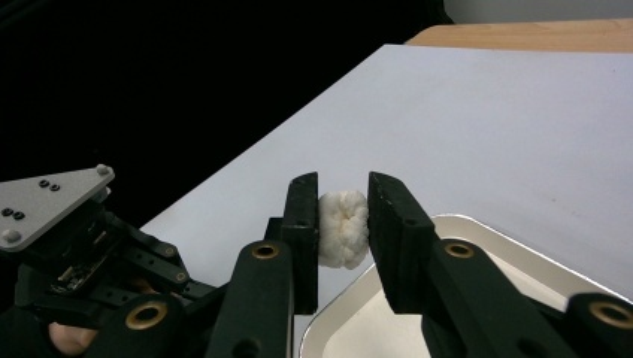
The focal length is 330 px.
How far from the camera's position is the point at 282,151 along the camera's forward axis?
1.447 ft

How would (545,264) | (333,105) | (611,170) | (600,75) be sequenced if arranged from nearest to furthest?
(545,264) → (611,170) → (600,75) → (333,105)

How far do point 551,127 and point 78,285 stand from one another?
347mm

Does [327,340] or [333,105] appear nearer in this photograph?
[327,340]

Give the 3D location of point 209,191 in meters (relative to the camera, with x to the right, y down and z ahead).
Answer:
(-0.147, 0.017, 0.453)

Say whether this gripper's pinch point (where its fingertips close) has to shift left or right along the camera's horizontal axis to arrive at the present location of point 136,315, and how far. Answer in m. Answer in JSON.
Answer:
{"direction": "left", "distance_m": 0.040}

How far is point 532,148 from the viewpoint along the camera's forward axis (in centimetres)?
25.2

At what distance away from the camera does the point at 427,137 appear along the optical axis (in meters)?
0.320

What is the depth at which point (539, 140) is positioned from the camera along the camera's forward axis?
0.835ft

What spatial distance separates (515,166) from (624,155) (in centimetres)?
6.2

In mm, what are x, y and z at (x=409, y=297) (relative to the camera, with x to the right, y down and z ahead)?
(23, 28, 77)

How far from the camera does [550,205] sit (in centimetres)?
21.2

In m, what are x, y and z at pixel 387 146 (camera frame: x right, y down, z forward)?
(0.076, -0.035, 0.340)

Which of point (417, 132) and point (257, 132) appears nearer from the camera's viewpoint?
point (417, 132)

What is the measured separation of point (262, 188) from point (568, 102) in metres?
0.314

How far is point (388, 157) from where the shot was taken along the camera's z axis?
0.328m

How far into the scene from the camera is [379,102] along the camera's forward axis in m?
0.417

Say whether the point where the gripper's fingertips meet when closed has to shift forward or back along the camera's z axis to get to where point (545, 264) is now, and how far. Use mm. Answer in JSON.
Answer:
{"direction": "forward", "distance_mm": 63}

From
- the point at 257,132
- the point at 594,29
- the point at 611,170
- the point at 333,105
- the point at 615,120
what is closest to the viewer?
the point at 611,170

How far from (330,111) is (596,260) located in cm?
34.8

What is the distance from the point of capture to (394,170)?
30.8cm

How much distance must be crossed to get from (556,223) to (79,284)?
0.286 meters

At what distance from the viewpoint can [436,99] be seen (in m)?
0.363

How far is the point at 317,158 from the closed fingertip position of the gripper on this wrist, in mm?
278

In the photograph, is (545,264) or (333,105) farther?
(333,105)

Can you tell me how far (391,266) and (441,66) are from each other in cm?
39.7

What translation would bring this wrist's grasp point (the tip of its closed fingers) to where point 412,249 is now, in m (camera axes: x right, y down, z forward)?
(0.013, 0.008, -0.039)
